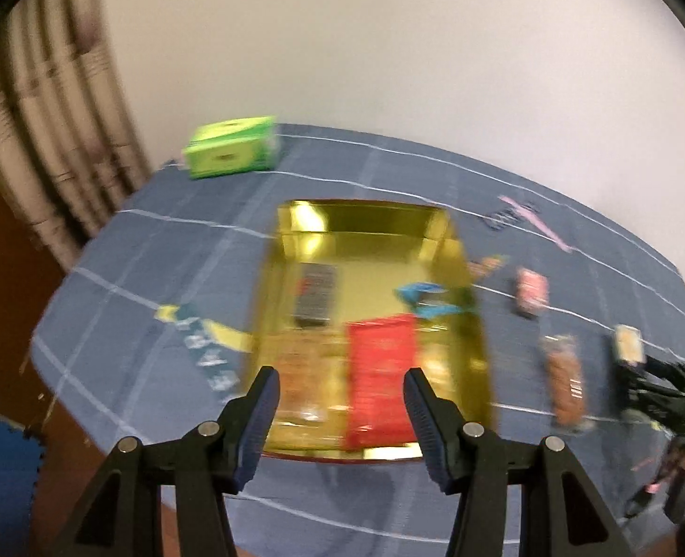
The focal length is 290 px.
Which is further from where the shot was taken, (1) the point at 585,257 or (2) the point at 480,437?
(1) the point at 585,257

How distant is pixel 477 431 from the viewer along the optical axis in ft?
0.223

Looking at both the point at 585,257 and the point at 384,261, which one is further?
the point at 585,257

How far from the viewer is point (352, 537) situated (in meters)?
0.150

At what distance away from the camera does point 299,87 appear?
17.97 inches

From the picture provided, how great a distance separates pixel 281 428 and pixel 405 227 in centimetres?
24.1

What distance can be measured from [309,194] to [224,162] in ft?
0.490

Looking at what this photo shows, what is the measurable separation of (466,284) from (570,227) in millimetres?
319

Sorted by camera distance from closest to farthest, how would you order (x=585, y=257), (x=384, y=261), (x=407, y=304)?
(x=407, y=304) → (x=384, y=261) → (x=585, y=257)

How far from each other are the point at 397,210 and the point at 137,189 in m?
0.841

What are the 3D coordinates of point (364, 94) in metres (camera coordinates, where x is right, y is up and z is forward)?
(0.040, 0.328, 0.440)

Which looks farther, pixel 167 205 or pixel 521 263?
pixel 167 205

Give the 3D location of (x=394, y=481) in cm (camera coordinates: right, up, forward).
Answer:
(4.0, -15.4, 17.8)

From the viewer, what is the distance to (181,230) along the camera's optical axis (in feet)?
1.093

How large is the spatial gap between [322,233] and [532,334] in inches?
10.24

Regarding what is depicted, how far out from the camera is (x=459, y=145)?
1.490ft

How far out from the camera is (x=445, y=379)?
0.698 feet

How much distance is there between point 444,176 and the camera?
1.358ft

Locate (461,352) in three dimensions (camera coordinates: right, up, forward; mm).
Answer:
(109, -66, 241)

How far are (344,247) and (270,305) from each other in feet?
0.371

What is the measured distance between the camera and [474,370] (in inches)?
8.22

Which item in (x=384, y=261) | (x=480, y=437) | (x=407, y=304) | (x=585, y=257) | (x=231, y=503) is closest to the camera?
(x=480, y=437)

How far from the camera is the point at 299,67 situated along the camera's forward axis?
424 mm
